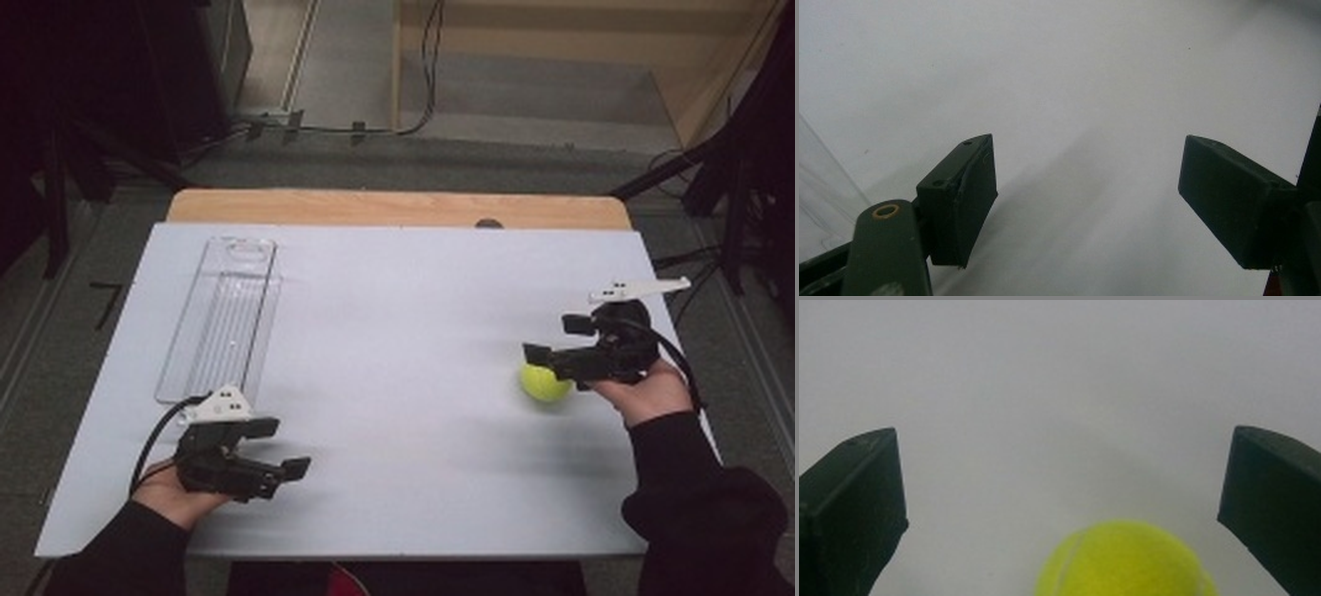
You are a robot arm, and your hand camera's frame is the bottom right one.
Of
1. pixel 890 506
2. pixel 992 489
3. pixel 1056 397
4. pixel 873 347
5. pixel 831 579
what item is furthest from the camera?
pixel 873 347

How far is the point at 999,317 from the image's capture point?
28.5 cm

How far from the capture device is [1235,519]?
9.9 cm

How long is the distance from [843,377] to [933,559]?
15.7 centimetres

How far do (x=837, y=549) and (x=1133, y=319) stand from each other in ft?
0.771

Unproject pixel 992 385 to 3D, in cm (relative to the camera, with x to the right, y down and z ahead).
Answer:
(-4.3, -3.9, 25.6)

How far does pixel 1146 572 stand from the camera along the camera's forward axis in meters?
0.132

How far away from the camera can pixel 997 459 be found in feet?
0.750

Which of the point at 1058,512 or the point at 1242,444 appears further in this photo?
the point at 1058,512

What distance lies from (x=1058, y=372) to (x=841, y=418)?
0.477ft

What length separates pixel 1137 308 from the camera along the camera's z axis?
10.57 inches

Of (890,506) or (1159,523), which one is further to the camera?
(1159,523)

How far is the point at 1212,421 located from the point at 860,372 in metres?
0.231

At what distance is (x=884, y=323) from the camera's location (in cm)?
30.1

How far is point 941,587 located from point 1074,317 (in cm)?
18.5

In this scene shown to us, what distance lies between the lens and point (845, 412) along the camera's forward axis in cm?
26.3

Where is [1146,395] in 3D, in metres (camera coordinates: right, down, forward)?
(0.048, -0.030, 0.235)

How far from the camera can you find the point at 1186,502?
20.2 centimetres

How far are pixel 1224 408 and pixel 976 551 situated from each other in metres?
0.150

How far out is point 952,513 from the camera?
0.215 metres

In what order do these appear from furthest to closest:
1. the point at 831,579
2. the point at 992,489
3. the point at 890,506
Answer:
the point at 992,489, the point at 890,506, the point at 831,579

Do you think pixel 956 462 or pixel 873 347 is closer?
pixel 956 462

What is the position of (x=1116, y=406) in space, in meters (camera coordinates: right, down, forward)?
(0.031, -0.023, 0.234)
